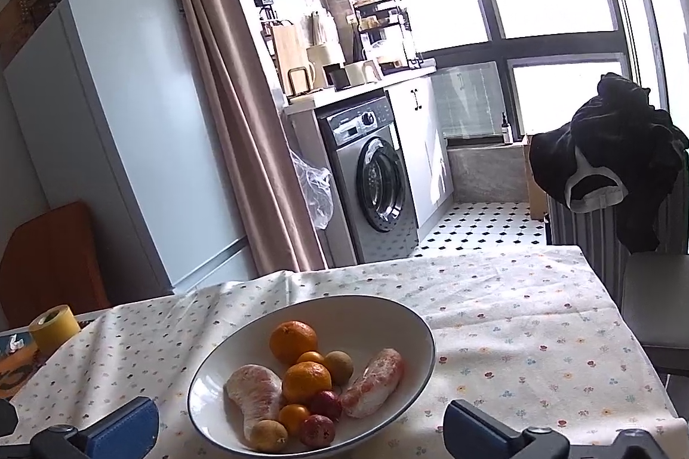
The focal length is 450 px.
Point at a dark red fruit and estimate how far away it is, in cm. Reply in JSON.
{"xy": [317, 433], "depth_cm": 30.2}
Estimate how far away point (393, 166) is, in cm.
204.1
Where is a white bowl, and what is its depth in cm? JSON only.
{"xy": [360, 325], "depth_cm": 41.2}
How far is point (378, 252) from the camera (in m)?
1.969
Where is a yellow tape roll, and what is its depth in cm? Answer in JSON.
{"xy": [52, 327], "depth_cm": 60.8}
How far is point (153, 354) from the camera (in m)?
0.523
